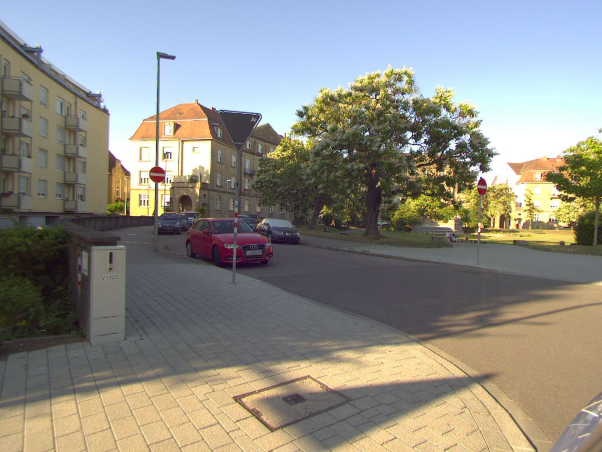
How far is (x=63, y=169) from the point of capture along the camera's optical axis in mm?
38206

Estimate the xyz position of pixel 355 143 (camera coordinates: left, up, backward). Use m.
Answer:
(-2.76, 4.05, -19.37)

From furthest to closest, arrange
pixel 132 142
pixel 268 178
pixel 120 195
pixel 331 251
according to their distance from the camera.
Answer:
pixel 120 195 > pixel 132 142 > pixel 268 178 > pixel 331 251

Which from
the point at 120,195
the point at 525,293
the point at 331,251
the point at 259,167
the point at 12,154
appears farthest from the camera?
the point at 120,195

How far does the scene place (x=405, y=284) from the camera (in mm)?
8626

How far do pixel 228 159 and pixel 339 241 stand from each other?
5229 cm

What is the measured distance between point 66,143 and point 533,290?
43.4 m

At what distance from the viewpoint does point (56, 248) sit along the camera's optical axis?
5282mm

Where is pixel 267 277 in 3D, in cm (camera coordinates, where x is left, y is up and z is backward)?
(83, -121, -921)

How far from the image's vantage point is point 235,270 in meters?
10.4

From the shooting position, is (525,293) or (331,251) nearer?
(525,293)

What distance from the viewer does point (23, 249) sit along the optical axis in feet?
15.7

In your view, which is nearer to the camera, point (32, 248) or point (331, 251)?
point (32, 248)

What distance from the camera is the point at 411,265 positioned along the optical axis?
11927mm

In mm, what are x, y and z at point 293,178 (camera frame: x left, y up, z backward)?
(651, 4001, -32734)

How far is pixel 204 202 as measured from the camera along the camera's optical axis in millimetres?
62986

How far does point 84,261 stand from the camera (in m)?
9.53

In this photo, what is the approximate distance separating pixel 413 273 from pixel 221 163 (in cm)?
6086

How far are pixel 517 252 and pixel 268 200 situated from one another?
27561mm

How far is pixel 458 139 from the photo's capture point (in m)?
23.2

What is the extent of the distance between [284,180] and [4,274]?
2871 centimetres

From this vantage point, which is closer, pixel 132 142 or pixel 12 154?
pixel 12 154

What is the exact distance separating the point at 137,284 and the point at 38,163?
34.7m
